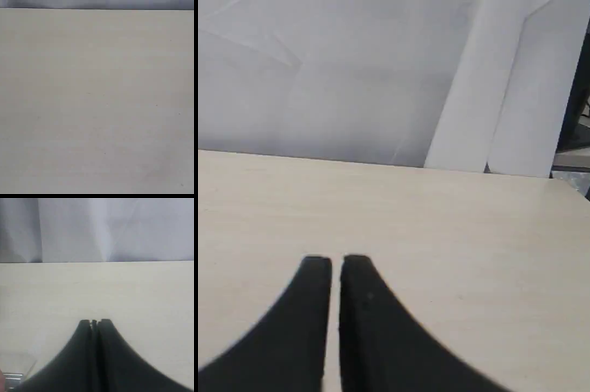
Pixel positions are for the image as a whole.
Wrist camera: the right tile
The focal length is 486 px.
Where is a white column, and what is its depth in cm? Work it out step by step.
Location: (502, 87)
Edge pixels: (454, 76), (505, 92)
Size in the image = √((505 − 454)² + (92 − 76)²) = 53 px
Actual size ≈ 8.0 cm
Depth = focal length × actual size ÷ size in the image = 486 × 8.0 ÷ 53 = 73.4 cm
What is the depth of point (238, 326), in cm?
39.2
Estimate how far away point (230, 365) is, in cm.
6.8
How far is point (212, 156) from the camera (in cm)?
68.6
